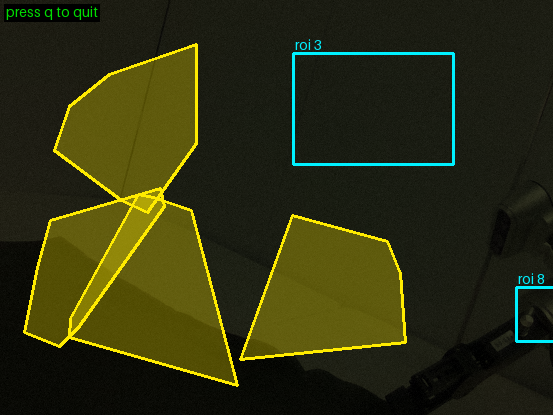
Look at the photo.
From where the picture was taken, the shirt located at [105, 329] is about 19.8 inches away.
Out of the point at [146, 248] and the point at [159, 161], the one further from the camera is the point at [159, 161].
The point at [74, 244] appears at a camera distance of 29.0 inches.
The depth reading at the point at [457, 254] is 29.9 inches.
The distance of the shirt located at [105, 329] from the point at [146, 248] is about 12.8 inches.
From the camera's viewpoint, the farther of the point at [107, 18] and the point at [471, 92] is the point at [107, 18].
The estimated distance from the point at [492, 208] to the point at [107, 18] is 29.1 inches.
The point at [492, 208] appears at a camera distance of 29.0 inches.
